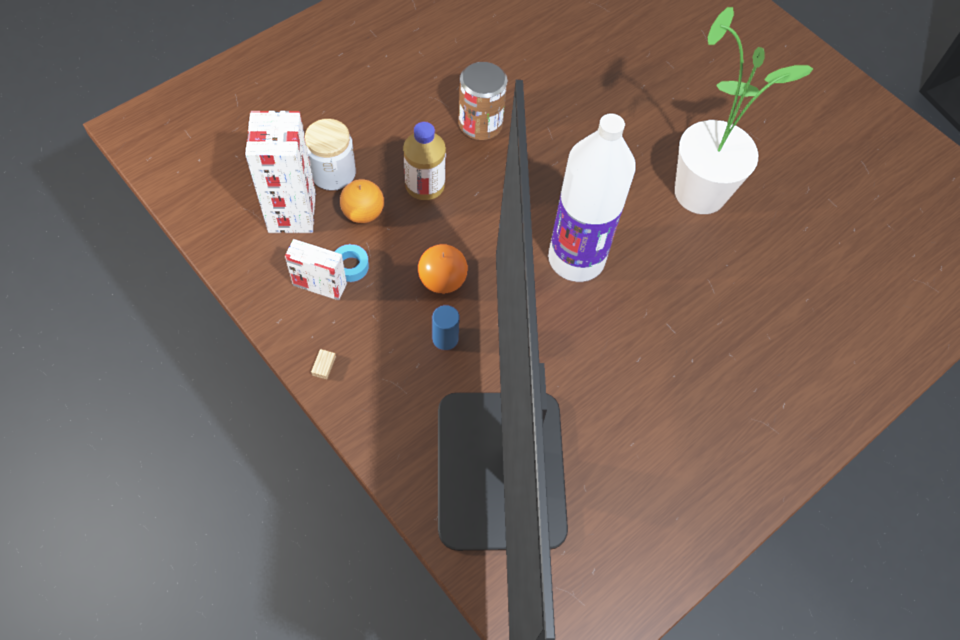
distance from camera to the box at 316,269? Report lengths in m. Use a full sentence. The box at 316,269 sits 1.27 metres from the camera.
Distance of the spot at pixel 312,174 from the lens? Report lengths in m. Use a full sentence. The spot at pixel 312,174 lies at roughly 1.40 metres from the camera.
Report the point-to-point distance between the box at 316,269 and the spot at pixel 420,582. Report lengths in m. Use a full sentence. The estimated distance from the spot at pixel 420,582 to the box at 316,269 is 0.77 metres.
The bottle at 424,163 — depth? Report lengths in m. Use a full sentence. The bottle at 424,163 sits 1.34 metres from the camera.
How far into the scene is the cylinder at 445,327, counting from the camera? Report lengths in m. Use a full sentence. From the viewpoint of this photo, the cylinder at 445,327 is 1.24 metres away.
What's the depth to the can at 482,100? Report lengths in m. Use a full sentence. Measured from the camera, the can at 482,100 is 1.40 metres away.
